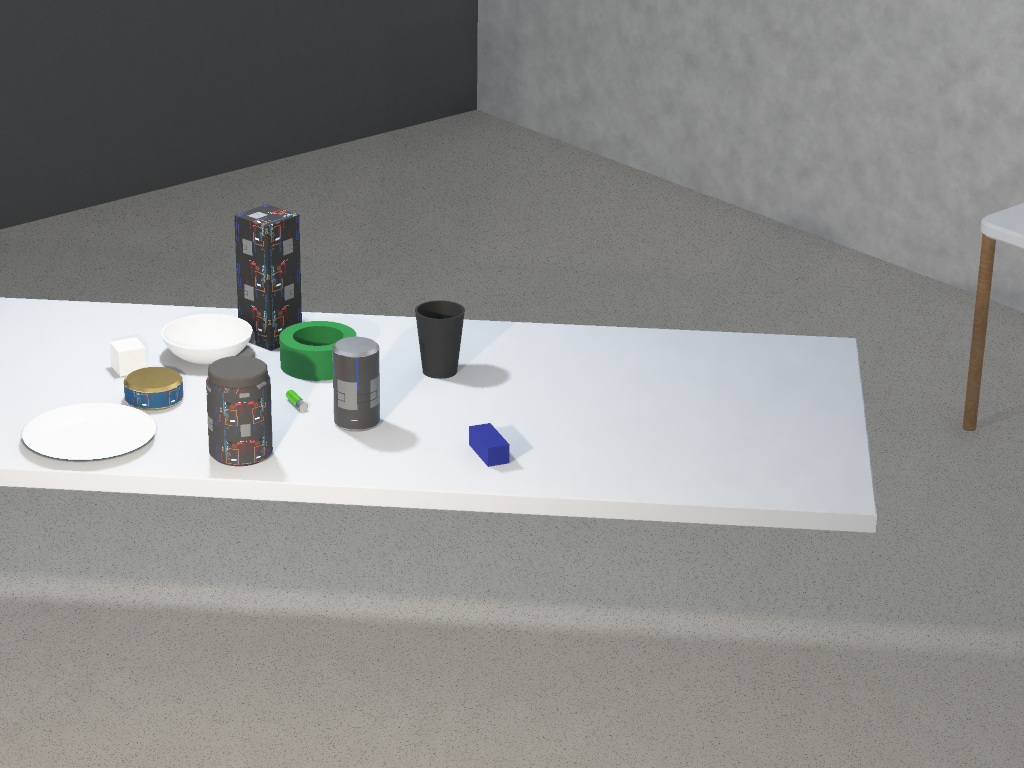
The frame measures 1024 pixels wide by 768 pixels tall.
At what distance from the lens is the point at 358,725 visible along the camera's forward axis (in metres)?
3.813

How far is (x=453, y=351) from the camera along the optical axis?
3482mm

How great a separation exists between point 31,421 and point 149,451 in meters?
0.186

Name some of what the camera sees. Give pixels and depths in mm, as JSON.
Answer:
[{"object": "battery", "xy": [297, 400], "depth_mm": 3388}, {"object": "box", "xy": [268, 272], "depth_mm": 3527}]

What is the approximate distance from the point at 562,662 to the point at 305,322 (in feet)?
2.699

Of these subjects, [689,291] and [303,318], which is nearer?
[303,318]

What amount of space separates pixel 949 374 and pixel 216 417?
7.747 ft

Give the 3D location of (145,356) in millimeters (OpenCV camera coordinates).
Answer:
(-546, -41, 3491)

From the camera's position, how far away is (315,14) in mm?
6290

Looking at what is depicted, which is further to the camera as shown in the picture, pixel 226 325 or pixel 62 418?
pixel 226 325

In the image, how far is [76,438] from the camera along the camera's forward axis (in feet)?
10.776

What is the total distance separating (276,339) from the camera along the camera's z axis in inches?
141.05

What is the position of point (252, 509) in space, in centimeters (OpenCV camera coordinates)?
(-49.8, 24.1, 449.7)

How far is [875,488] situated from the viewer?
4616 mm

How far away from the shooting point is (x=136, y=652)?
157.91 inches

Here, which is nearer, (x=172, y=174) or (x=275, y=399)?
(x=275, y=399)

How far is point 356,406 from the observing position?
3.306 m

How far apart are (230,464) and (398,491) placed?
0.241m
